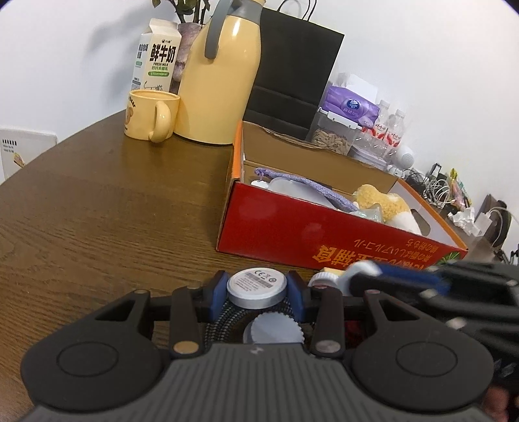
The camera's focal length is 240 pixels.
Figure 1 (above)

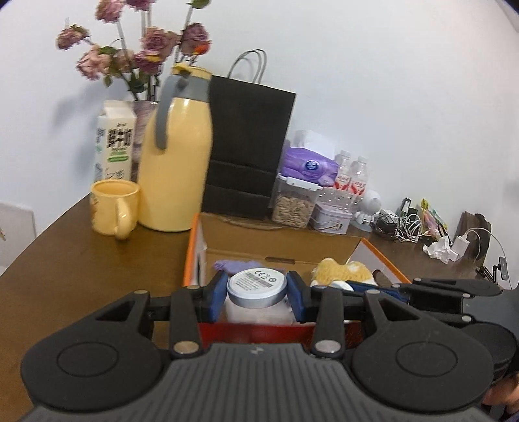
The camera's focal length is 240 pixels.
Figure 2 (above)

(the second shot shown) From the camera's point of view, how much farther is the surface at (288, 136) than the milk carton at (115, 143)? 23 cm
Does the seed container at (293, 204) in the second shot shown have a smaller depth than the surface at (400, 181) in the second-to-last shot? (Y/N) N
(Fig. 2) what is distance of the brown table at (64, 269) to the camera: 26 cm
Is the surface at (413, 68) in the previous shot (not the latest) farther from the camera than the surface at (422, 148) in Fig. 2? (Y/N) N
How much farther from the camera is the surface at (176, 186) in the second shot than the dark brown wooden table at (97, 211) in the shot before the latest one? 22 cm
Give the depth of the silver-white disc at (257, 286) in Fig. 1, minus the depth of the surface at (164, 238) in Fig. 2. -29 cm
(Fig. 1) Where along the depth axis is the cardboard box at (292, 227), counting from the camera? 19 cm
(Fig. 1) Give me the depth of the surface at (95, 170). 26 cm
